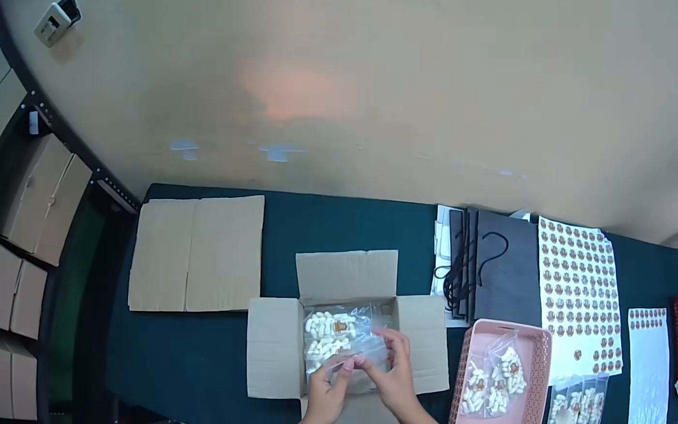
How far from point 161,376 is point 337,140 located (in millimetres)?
710

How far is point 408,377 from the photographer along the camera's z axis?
38.4cm

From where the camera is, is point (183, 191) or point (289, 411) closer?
point (289, 411)

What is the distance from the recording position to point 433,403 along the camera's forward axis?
0.53 m

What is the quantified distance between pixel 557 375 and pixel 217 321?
33.21 inches

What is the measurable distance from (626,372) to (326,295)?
957 millimetres

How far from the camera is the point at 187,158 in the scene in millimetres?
693

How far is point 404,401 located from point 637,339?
0.91 metres

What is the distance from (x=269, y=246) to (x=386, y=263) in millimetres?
318

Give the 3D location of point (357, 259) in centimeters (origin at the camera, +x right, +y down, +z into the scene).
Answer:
(3.3, 8.7, 54.8)

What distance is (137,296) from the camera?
0.63m

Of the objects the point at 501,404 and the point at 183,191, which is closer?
the point at 501,404

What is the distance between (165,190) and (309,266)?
1.894ft

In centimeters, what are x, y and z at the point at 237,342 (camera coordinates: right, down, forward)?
(-22.0, 26.4, 55.7)

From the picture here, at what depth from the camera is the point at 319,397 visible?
14.28 inches

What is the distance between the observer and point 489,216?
710 millimetres

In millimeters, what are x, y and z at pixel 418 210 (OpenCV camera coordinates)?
(214, -5, 787)

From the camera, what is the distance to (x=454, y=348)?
0.63 m

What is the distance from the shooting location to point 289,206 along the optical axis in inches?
30.78

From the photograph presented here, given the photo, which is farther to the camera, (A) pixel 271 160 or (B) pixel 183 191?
(B) pixel 183 191

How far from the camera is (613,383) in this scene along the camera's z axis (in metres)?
0.47
